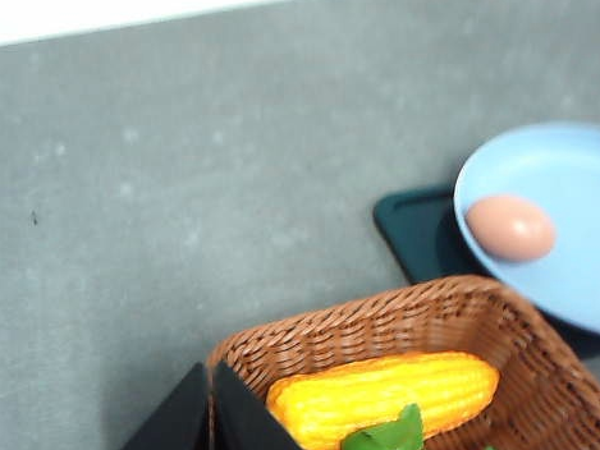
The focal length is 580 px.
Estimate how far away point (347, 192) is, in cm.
50.0
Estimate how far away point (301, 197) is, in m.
0.497
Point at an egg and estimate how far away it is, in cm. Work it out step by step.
Position in the image: (511, 225)
Endpoints: (511, 194), (511, 260)
Apparent span = 260 − 194 = 66 px
True span ≈ 5.2 cm
Distance = focal length × true span ÷ apparent span = 580 × 5.2 ÷ 66 = 45.7 cm
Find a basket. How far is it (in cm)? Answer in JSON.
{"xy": [548, 419], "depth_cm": 32.2}
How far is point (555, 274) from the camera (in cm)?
43.0
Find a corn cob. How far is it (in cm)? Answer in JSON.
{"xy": [323, 407], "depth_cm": 30.4}
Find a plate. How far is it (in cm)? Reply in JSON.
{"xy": [553, 164], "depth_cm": 50.4}
